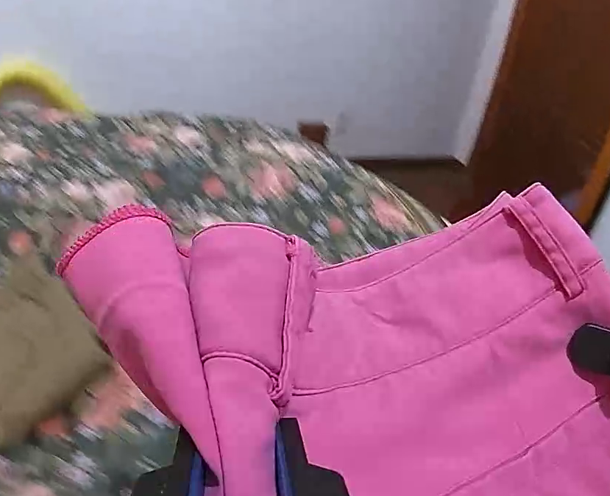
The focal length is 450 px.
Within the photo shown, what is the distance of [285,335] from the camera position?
4.79 inches

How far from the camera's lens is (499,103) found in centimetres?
211.5

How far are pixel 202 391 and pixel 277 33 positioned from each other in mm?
1626

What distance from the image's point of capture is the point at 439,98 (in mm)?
2157

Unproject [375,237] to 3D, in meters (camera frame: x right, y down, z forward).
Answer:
(0.086, -0.014, 0.546)

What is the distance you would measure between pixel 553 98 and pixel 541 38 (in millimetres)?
305

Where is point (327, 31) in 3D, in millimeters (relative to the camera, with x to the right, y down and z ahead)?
(108, -839, 1610)

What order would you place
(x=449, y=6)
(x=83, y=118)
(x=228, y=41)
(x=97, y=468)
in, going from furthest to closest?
(x=449, y=6), (x=228, y=41), (x=83, y=118), (x=97, y=468)

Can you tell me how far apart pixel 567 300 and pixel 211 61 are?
1.506 meters

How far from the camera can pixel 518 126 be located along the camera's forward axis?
2.050 m

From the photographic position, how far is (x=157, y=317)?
4.47 inches

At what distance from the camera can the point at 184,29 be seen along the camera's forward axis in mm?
1322

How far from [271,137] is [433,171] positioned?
1.895 metres

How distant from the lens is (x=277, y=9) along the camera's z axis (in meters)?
1.454

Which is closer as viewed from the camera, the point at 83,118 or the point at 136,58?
the point at 83,118

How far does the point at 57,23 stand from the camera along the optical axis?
108.0 cm

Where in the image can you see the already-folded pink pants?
(423,376)
